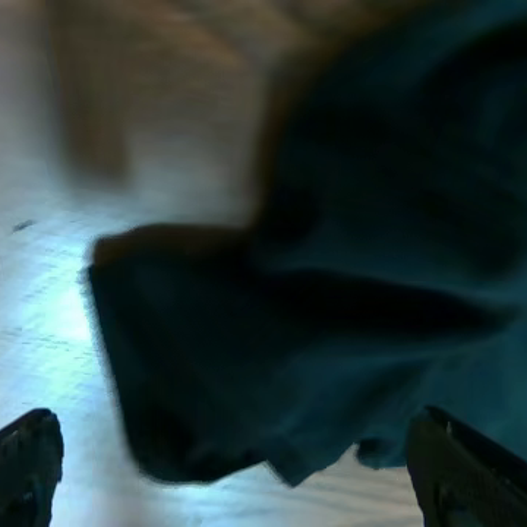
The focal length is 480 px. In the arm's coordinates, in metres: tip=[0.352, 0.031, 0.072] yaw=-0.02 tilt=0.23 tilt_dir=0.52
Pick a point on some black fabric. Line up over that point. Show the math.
Black fabric: at (461, 275)
Going straight down, the gripper lands at: (199, 318)
Gap right in the image ≈ 0.071 m
Gap up in the image ≈ 0.016 m
Image right, in the arm's axes = (cos(yaw), sin(yaw)) = (cos(-0.02), sin(-0.02)) = (1.000, -0.020)
Image up, in the arm's axes = (-sin(yaw), cos(yaw)) = (0.020, 1.000)
Move = gap right × image right + gap up × image up = 0.071 × (1.000, -0.020) + 0.016 × (0.020, 1.000) = (0.071, 0.015) m
New position = tip + move = (0.352, 0.031) + (0.071, 0.015) = (0.423, 0.046) m
Length of the move = √(0.071² + 0.015²) = 0.073 m
Lined up to begin with (within 0.02 m)? 0.073 ≥ 0.02, so no
